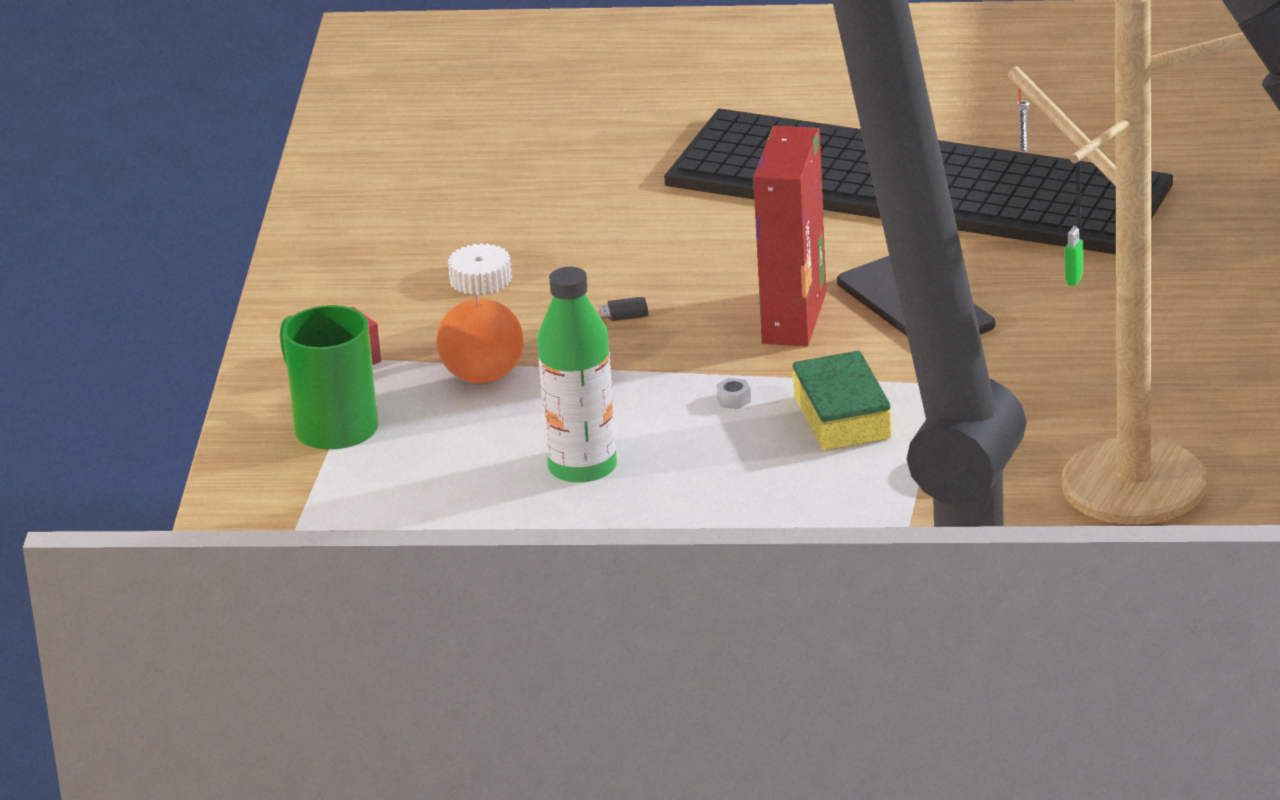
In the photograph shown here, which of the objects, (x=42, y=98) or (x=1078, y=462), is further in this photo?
(x=42, y=98)

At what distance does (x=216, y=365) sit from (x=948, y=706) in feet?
7.31

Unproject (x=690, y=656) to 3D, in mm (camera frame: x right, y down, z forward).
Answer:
(36, 181, 3307)

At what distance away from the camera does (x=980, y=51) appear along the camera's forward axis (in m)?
4.40

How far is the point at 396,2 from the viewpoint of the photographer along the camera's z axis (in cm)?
616.4

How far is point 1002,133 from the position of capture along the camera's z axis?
167.77 inches

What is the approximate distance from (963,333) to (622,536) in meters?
0.36

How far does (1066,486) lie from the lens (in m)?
3.74

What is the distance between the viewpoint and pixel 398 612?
3.31m

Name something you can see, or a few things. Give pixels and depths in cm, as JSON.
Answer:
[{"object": "sponge", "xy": [842, 400], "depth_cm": 382.6}, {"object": "gear", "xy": [479, 269], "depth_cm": 406.8}]

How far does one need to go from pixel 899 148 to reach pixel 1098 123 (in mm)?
887

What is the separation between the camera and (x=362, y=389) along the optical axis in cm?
385.6

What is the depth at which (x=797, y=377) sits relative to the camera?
3.87 meters

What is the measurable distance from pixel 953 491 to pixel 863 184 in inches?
26.95

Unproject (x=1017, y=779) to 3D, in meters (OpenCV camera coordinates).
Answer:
(0.269, 0.270, 3.342)

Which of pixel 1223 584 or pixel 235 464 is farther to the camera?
pixel 235 464

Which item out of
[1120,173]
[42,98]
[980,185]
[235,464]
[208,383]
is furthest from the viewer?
[42,98]

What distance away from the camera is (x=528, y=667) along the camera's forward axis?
3323 mm
